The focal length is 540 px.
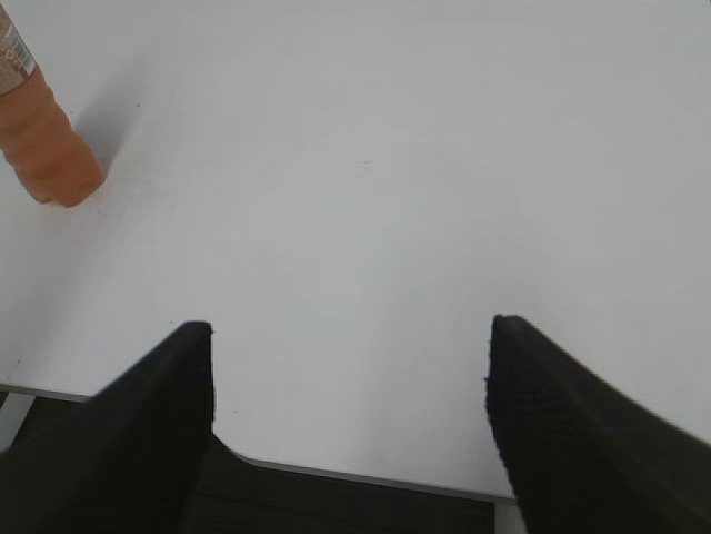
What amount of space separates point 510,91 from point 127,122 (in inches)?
14.28

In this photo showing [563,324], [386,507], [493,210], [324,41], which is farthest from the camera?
[324,41]

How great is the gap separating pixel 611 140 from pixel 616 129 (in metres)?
0.01

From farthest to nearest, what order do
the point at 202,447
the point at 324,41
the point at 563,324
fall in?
the point at 324,41, the point at 563,324, the point at 202,447

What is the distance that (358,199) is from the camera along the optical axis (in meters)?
0.45

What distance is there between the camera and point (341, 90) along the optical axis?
52.8cm

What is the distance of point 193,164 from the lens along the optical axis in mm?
484

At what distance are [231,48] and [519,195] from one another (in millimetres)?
341

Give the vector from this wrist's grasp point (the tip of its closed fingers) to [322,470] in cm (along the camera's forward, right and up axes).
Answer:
(20.8, -2.0, -10.8)

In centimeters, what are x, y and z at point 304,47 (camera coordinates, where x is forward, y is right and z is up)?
(57.1, -5.6, 20.9)

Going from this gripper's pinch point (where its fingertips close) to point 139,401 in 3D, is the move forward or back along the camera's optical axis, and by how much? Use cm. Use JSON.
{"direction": "back", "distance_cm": 3.6}

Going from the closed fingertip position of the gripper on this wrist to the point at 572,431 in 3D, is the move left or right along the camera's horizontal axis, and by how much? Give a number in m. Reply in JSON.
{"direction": "right", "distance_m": 0.032}

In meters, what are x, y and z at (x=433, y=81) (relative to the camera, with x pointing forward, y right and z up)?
(0.526, 0.073, 0.159)

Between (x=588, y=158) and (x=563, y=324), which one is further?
(x=588, y=158)

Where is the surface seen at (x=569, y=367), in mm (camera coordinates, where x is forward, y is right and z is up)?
(94, 36, -21)

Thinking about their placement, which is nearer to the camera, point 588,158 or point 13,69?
point 13,69

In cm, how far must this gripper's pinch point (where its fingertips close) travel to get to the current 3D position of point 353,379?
24.6

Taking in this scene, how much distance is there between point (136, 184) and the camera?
474mm

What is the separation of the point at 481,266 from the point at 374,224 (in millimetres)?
89

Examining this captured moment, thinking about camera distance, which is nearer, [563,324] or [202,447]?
[202,447]

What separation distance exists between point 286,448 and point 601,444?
29.2cm

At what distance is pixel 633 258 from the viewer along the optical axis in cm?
39.9

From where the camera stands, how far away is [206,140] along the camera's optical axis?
1.644ft

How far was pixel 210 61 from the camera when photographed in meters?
0.57

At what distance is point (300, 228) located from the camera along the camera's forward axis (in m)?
0.43

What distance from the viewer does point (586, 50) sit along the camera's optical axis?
0.54 m

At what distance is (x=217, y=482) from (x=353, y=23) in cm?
46.7
